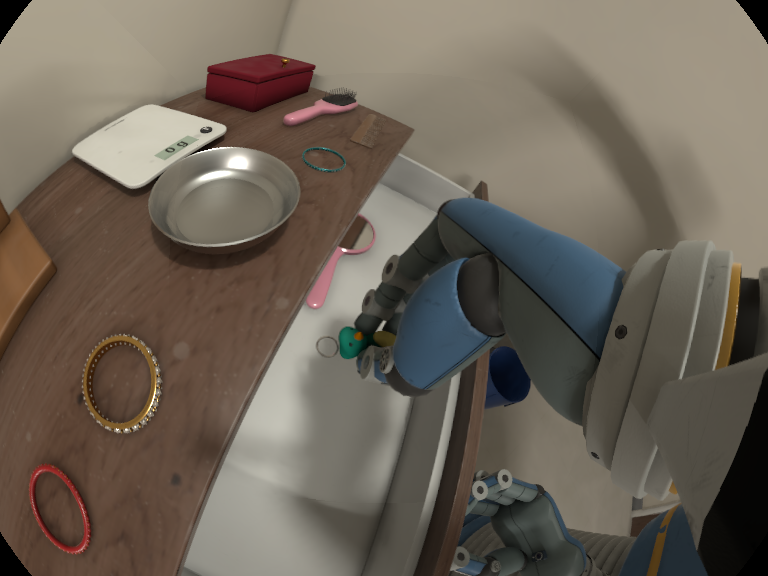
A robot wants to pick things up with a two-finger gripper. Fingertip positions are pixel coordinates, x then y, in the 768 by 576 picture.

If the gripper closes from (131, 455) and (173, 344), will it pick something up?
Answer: No

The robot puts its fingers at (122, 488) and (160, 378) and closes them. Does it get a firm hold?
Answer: No

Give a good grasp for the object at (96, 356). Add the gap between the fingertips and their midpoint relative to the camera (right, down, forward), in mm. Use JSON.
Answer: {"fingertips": [[105, 439], [145, 331]], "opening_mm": 90, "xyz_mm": [-185, 68, 122]}

